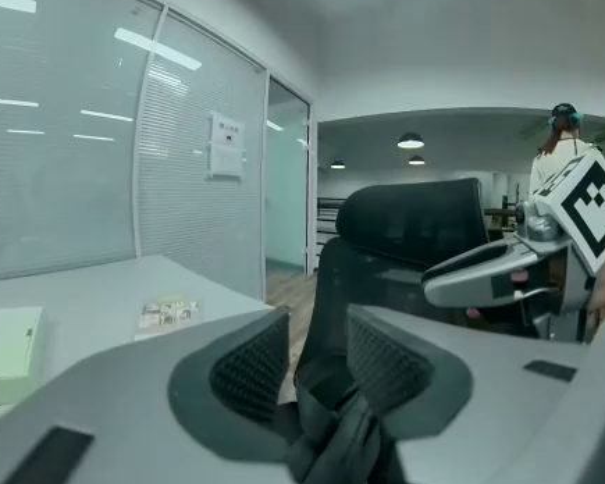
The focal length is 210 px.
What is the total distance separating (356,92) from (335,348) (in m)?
2.766

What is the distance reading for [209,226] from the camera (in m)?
1.477

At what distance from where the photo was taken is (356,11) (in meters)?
1.770

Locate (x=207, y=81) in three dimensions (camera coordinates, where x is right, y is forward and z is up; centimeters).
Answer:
(-71.6, 117.3, 113.9)

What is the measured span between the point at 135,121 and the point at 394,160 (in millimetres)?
5785

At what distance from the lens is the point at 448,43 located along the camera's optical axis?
1.437 meters

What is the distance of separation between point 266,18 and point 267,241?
2409 mm

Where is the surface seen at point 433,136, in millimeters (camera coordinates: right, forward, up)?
(3092, 3970, 2367)

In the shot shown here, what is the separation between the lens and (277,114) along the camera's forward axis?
1.948m

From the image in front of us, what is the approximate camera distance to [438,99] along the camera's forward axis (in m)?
1.718

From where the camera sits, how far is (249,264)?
1895mm

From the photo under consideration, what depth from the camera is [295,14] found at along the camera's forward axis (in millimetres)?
1702

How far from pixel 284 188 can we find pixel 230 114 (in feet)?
3.338

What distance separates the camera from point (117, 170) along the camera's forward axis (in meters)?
0.878

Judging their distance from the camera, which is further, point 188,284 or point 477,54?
point 477,54

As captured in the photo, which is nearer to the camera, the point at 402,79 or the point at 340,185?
the point at 402,79

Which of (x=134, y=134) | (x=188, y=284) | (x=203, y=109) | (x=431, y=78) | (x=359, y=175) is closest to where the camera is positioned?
(x=188, y=284)

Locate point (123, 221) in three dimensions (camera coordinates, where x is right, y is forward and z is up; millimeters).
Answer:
(-992, 965, 70)

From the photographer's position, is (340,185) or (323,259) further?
(340,185)

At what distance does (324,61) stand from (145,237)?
9.927ft

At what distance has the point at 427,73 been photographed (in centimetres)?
168.1

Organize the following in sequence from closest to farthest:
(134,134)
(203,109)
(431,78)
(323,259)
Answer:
(323,259), (134,134), (203,109), (431,78)

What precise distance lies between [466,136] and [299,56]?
4066mm
